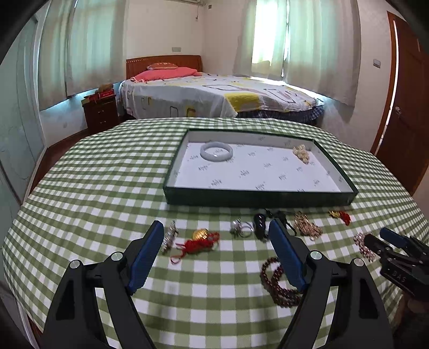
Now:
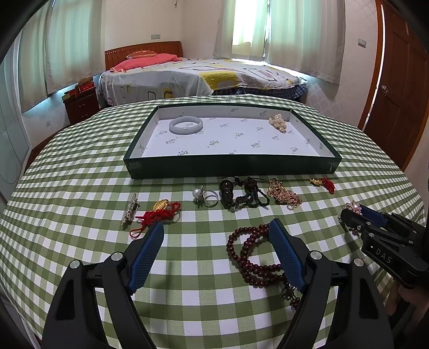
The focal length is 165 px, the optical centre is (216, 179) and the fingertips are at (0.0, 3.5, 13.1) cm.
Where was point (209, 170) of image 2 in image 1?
[242, 202]
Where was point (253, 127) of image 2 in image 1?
[279, 157]
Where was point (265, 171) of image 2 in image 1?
[291, 204]
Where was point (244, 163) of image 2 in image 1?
[274, 198]
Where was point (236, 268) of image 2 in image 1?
[267, 291]
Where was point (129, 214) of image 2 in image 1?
[170, 241]
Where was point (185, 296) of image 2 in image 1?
[224, 315]
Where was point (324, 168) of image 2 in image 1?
[342, 200]
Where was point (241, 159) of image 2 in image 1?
[273, 195]
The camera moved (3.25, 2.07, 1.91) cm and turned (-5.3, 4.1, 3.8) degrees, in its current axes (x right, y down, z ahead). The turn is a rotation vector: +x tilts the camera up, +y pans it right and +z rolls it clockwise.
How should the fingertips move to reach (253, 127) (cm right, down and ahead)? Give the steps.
Same point in image 1: (279, 157)
Lens distortion: too large to triangulate
Depth by eye ≈ 33.6 cm
Right of the camera ≈ 7.8 cm
Down from the camera ≈ -11.3 cm
Offset = (right, down, depth) - fingertips = (7.8, -11.3, 33.6) - (0.0, 3.5, 13.1) = (7.8, -14.8, 20.5) cm
Is that point where the fingertips would close? no
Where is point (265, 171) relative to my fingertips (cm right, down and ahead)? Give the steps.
Same point in image 1: (291, 204)
Lens distortion: too large to triangulate
Depth by eye ≈ 22.0 cm
Right of the camera ≈ 6.7 cm
Down from the camera ≈ -1.1 cm
Offset = (right, down, depth) - fingertips = (6.7, -1.1, 22.0) - (0.0, 3.5, 13.1) = (6.7, -4.6, 8.9) cm
Is that point where the fingertips would close? no
